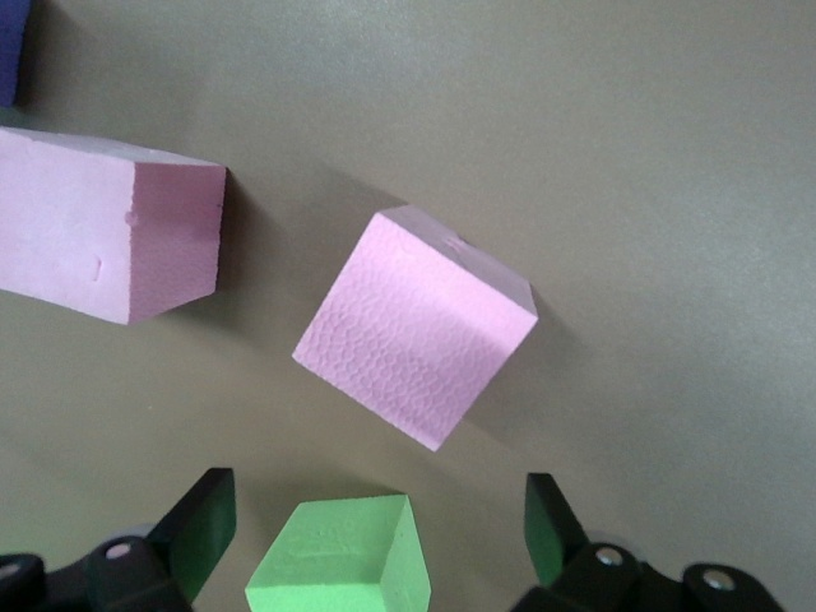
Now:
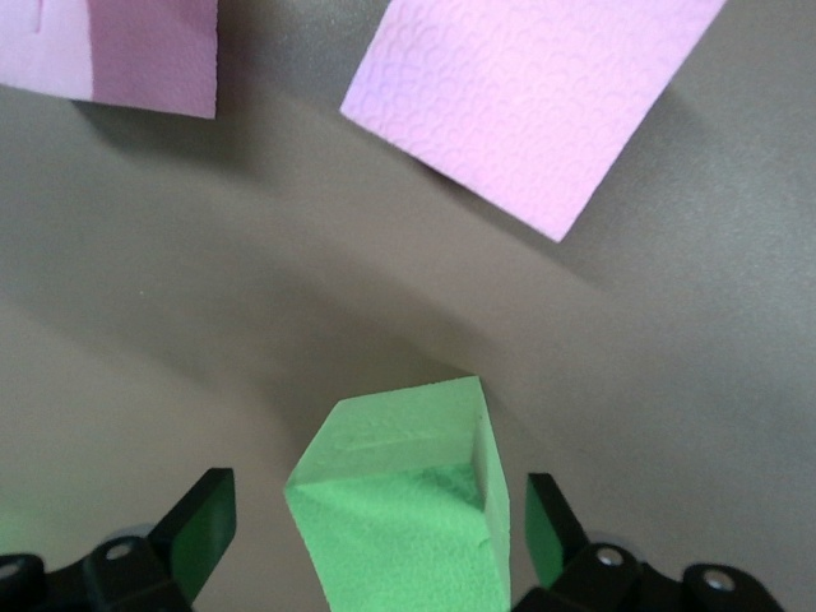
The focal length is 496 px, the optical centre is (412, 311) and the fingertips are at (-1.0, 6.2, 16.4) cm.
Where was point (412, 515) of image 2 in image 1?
out of view
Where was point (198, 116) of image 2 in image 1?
[201, 296]
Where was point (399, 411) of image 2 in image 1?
[342, 522]
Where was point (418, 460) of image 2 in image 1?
[346, 574]
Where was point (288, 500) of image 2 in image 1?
[250, 601]
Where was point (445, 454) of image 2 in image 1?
[365, 572]
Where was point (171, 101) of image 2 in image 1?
[182, 297]
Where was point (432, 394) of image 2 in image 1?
[370, 508]
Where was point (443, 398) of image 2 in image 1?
[376, 514]
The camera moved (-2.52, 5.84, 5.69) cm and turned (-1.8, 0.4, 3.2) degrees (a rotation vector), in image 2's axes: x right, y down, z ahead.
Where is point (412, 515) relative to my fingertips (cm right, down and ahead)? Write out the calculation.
Same point in image 1: out of view, so can't triangulate
Depth: about 14.5 cm
Right of the camera = (x - centre x) * depth / focal length = (412 - 412) * 14.5 / 496 = 0.0 cm
Down from the camera = (y - centre y) * depth / focal length = (515 - 311) * 14.5 / 496 = 6.0 cm
Offset = (right, down, depth) - fingertips = (0.0, 6.0, 14.5) - (-1.0, 6.2, 16.4) = (1.0, -0.2, -1.9) cm
Between the fingers? yes
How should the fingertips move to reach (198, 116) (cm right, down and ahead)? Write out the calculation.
Same point in image 1: (201, 296)
Lens distortion: small
Corrected for the turn = (201, 296) rotated by (1.8, -0.4, -3.2) degrees = (196, 292)
Parallax in y = 292 - 116 = 176 px
Pixels from centre = 292 - 311 = -19 px
Depth = (focal length * move down - pixels from centre * move ahead) / parallax = (496 * 5.84 - (-19) * 5.69) / 176 = (2896.64 - (-108.11)) / 176 = 3004.75 / 176 = 17.1 cm
Right of the camera = (x - centre x) * depth / focal length = (198 - 412) * 17.1 / 496 = -7.4 cm
Down from the camera = (y - centre y) * depth / focal length = (116 - 311) * 17.1 / 496 = -6.7 cm
Offset = (right, down, depth) - fingertips = (-7.4, -6.7, 17.1) - (-1.0, 6.2, 16.4) = (-6.4, -12.9, 0.7) cm
Between the fingers? no
